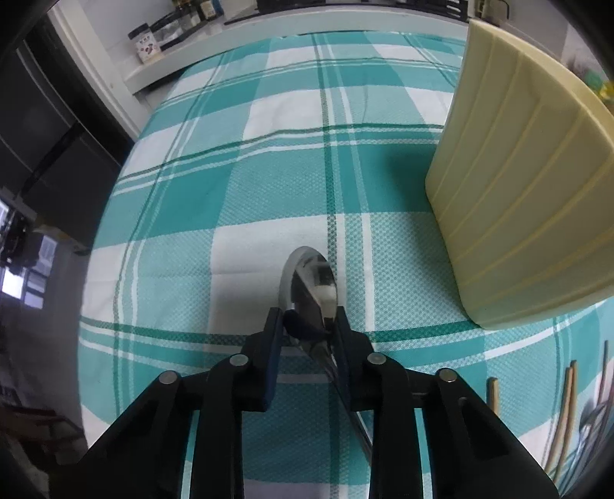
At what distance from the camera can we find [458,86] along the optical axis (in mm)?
76

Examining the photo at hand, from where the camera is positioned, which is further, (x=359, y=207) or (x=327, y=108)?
(x=327, y=108)

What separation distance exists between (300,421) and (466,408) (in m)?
0.091

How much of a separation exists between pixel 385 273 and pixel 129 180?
0.933 feet

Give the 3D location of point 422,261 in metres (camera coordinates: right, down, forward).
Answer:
(0.071, 0.005, 0.131)

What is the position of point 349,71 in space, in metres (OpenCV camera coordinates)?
(0.055, -0.227, 0.227)

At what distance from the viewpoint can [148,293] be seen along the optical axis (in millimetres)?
151

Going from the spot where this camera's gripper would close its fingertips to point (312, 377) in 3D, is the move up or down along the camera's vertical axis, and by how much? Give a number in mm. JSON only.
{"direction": "down", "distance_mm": 33}

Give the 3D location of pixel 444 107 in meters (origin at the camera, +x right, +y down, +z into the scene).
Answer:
(0.150, -0.158, 0.185)

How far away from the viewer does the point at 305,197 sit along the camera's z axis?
0.527 ft

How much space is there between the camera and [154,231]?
17.3cm

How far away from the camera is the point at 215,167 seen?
188 millimetres

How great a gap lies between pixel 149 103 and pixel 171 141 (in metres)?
0.377

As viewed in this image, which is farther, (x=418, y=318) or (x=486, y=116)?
(x=418, y=318)

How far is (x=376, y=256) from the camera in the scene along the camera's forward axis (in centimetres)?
13.7

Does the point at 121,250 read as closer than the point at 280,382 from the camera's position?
No

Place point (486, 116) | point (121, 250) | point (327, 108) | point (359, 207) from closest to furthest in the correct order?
1. point (486, 116)
2. point (359, 207)
3. point (121, 250)
4. point (327, 108)

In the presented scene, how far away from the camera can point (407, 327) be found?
0.391ft

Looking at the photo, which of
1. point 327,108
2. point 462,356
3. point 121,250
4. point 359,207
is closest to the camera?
point 462,356

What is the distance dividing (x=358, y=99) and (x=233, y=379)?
0.251 metres

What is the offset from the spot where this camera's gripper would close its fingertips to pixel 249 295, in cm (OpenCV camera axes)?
(-3.4, -0.9, 1.0)

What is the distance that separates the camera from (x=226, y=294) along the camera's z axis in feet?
0.468

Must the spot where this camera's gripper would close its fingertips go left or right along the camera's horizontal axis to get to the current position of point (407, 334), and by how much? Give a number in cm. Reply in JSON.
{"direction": "right", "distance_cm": 5.7}

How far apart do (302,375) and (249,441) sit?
0.185 feet

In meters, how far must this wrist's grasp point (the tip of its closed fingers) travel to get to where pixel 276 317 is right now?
0.030

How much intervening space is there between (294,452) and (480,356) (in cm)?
12.3

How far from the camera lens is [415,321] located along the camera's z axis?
0.393 ft
